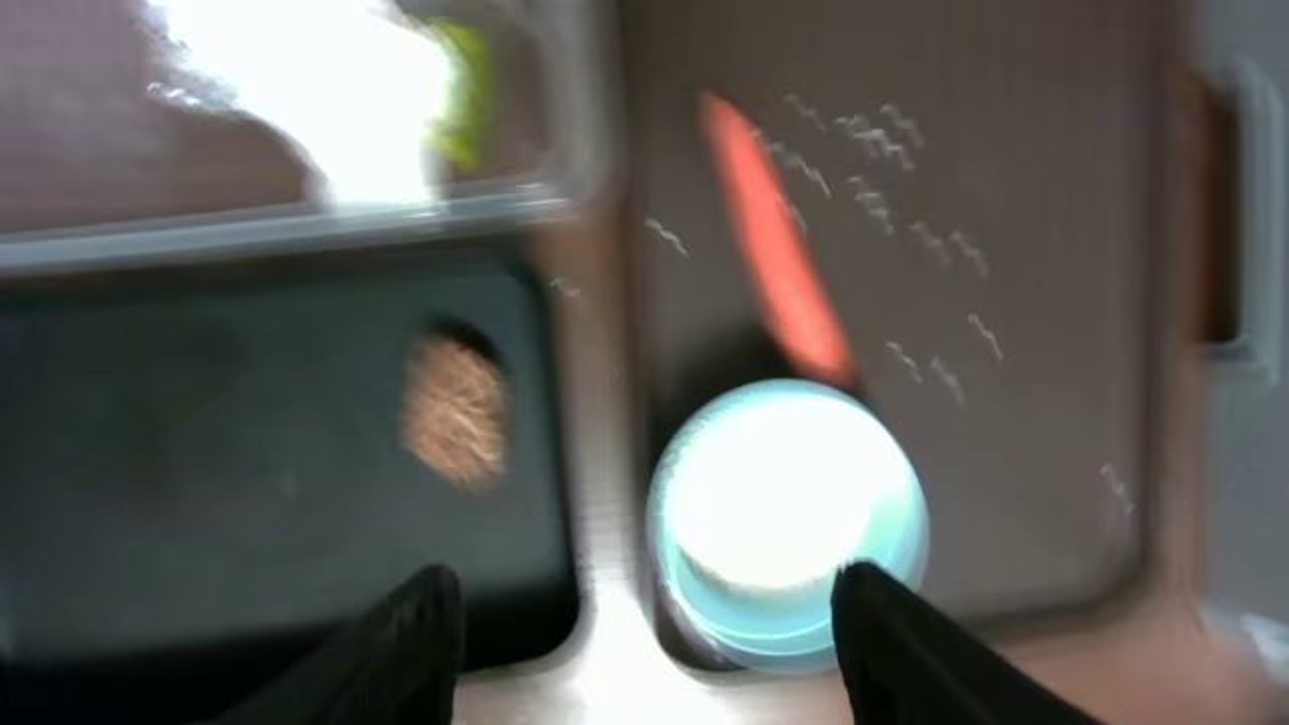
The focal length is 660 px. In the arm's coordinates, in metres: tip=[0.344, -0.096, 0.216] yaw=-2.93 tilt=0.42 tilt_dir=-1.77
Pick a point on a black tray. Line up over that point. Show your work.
Black tray: at (226, 506)
Spot straight below the gripper: (565, 400)
Gap right in the image ≈ -0.151 m
Gap up in the image ≈ -0.047 m
Image right, in the arm's axes = (cos(yaw), sin(yaw)) = (cos(-2.93), sin(-2.93)) = (-0.978, -0.210)
Image up, in the arm's axes = (-sin(yaw), cos(yaw)) = (0.210, -0.978)
Move = gap right * image right + gap up * image up = -0.151 * (-0.978, -0.210) + (-0.047) * (0.210, -0.978) = (0.138, 0.078) m
Goal = tip + move = (0.344, -0.096) + (0.138, 0.078) = (0.482, -0.018) m
Distance to move = sqrt(0.138^2 + 0.078^2) = 0.159 m
Lined up to begin with (within 0.02 m)? 0.159 >= 0.02, so no
